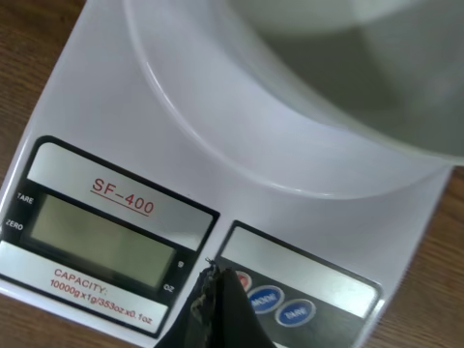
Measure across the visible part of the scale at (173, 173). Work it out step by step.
True size ~ 15.2 cm
Edge pixels: (32, 116), (398, 283)
Size in the image = sqrt((398 - 32)**2 + (283 - 116)**2) = 402 px
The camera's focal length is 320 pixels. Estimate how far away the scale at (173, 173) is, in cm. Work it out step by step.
Depth = focal length * true size / size in the image = 320 * 15.2 / 402 = 12.1 cm
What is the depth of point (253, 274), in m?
0.12
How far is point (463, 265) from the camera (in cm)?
15.5
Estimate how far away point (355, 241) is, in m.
0.12
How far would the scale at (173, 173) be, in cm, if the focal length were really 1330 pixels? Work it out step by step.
Depth = focal length * true size / size in the image = 1330 * 15.2 / 402 = 50.3 cm
